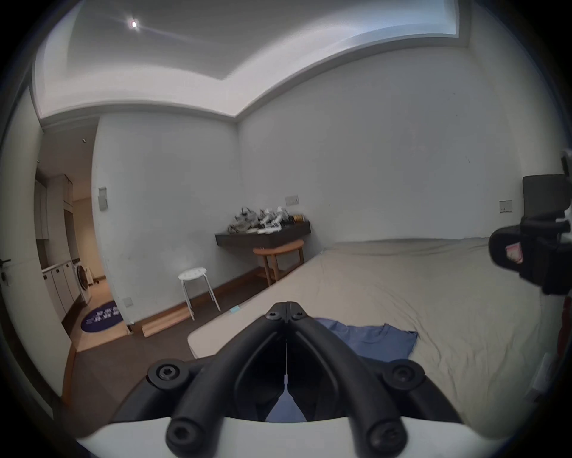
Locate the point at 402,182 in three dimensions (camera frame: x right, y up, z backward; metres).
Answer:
(0.970, 0.395, -1.163)

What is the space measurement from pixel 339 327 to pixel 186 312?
1.67m

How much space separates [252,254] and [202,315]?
44.13 inches

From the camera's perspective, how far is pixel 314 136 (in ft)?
5.10

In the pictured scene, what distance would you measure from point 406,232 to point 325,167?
0.97 metres

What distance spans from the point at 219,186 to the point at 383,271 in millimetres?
1979

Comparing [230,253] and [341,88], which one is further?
[230,253]

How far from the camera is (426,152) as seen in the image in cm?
97.2

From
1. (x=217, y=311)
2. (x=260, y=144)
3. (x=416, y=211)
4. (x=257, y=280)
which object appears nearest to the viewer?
(x=416, y=211)

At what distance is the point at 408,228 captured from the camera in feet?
3.94

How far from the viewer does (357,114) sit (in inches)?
48.68

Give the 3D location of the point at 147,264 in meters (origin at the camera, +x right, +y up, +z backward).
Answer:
(-1.384, -0.344, -1.292)

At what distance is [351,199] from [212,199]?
5.158 ft

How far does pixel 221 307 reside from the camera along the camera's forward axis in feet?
5.25

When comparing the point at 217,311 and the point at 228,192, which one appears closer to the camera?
the point at 217,311

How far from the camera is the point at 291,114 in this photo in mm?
1633

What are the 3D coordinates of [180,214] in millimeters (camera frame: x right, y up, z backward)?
(-1150, 163, -1616)

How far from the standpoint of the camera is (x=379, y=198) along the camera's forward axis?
4.333 ft

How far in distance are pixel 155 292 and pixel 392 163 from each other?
254.0 cm

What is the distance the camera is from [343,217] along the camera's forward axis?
1572mm

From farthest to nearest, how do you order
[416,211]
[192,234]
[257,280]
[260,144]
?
1. [257,280]
2. [260,144]
3. [192,234]
4. [416,211]

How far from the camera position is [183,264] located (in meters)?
1.61

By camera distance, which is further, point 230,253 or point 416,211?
point 230,253
